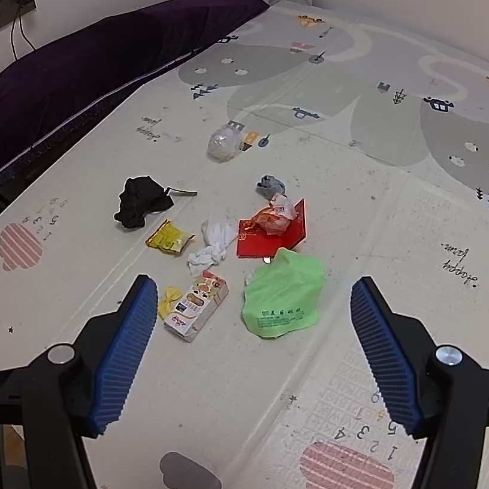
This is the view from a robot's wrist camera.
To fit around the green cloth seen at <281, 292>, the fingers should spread 12 centimetres.
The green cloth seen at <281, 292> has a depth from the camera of 59 centimetres.
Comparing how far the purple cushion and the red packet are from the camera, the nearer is the red packet.
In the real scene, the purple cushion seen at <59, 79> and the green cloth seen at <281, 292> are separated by 81 centimetres, point to point.
